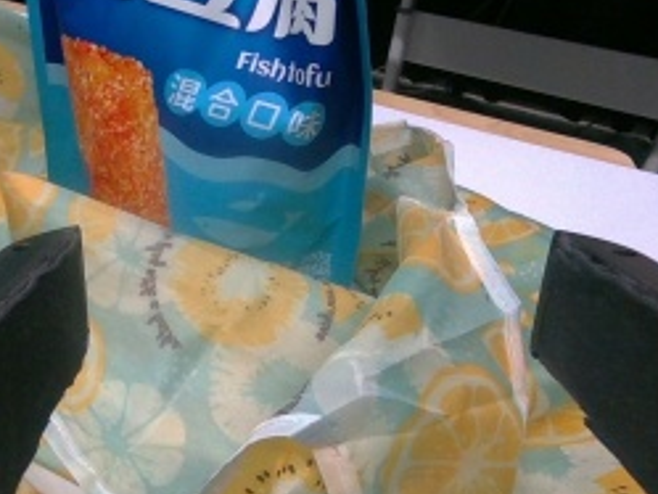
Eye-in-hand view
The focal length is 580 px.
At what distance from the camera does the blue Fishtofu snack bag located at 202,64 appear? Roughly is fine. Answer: The blue Fishtofu snack bag located at 202,64 sits 19 centimeters from the camera.
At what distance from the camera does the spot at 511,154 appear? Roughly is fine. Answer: The spot at 511,154 sits 43 centimeters from the camera.
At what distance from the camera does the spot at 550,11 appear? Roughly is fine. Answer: The spot at 550,11 sits 177 centimeters from the camera.
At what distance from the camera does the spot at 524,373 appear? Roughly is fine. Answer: The spot at 524,373 sits 17 centimeters from the camera.
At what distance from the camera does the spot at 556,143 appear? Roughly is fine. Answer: The spot at 556,143 sits 51 centimeters from the camera.
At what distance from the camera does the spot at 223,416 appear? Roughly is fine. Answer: The spot at 223,416 sits 18 centimeters from the camera.
